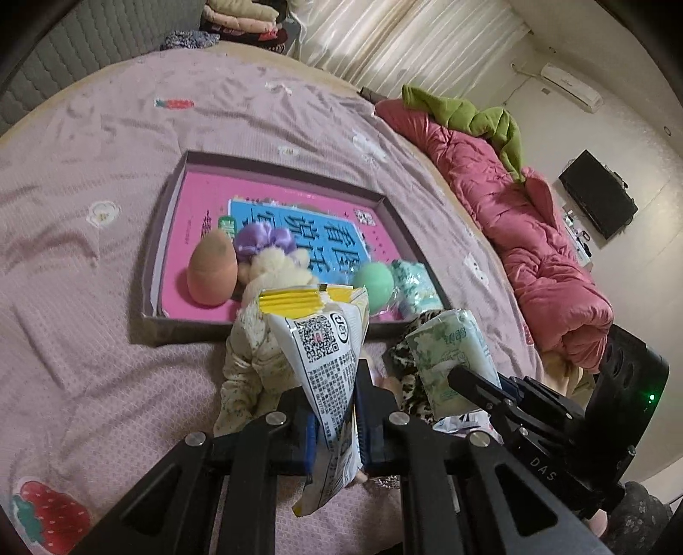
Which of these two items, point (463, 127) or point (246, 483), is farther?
point (463, 127)

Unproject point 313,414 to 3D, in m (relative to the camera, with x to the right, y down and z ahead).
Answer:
(-0.010, 0.046, 0.080)

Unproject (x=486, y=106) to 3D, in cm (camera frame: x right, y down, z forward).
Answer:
(187.4, -227.9, 252.0)

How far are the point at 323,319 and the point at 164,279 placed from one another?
0.154 meters

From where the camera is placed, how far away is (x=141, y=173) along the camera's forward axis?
8.58 inches

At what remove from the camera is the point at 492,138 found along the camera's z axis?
3.031 ft

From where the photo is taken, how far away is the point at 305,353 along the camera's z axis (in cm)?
8.5

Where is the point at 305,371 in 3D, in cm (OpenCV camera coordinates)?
(-1.2, 3.1, 8.3)

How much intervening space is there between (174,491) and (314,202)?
344 millimetres

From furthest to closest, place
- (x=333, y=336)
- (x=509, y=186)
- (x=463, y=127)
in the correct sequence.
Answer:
1. (x=463, y=127)
2. (x=509, y=186)
3. (x=333, y=336)

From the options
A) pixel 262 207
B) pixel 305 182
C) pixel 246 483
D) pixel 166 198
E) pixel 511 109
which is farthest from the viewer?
pixel 511 109

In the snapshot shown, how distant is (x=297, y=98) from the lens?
582 millimetres

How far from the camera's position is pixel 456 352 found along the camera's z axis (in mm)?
171

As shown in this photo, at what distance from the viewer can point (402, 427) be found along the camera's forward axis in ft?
0.230

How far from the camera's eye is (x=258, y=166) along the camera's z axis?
0.995ft

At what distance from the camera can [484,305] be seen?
43.2cm

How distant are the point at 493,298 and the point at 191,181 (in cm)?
51.9

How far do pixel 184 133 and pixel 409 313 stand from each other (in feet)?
1.281

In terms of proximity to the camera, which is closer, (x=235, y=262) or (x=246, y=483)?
(x=246, y=483)

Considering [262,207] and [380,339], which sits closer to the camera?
[380,339]

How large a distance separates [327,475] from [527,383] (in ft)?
0.586

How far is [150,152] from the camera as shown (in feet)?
0.786

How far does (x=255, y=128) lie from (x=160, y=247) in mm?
310
